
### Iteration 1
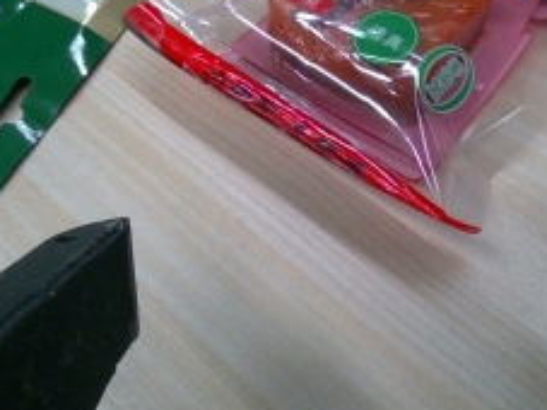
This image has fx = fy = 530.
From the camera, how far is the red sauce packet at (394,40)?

~5.3 in

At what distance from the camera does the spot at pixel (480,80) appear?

~5.7 in


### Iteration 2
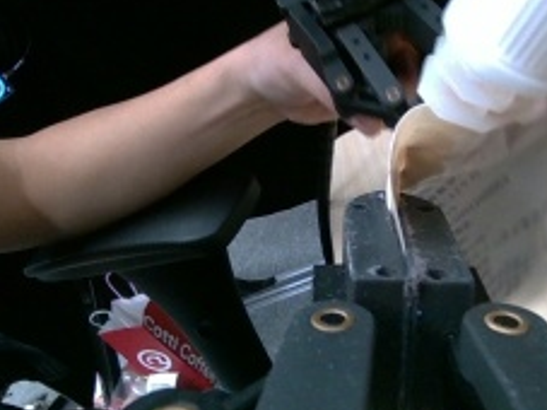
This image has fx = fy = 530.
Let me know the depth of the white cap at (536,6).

~2.8 in

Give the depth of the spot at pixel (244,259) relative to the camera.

~61.5 in

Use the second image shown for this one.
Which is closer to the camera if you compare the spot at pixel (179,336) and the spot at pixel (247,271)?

The spot at pixel (179,336)

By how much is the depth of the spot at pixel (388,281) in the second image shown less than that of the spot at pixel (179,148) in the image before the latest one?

2.9 in

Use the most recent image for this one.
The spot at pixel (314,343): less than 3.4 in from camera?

Yep

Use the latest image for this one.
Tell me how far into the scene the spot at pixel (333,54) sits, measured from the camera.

~9.0 in

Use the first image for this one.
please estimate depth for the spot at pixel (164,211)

~5.7 in

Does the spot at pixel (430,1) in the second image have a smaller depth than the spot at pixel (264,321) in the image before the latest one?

Nope

